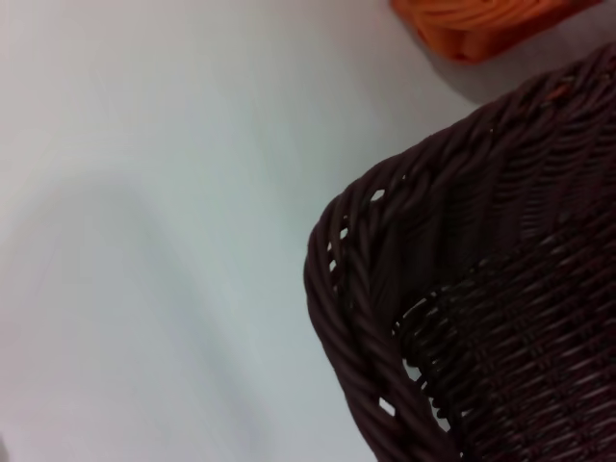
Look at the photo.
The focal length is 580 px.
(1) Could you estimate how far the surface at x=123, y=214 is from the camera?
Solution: 283 millimetres.
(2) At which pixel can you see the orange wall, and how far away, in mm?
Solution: No orange wall in view.
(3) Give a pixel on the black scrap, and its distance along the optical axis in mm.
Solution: Not in view.
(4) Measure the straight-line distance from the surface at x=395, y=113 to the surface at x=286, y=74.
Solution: 58 millimetres.
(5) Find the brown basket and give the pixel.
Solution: x=462, y=319
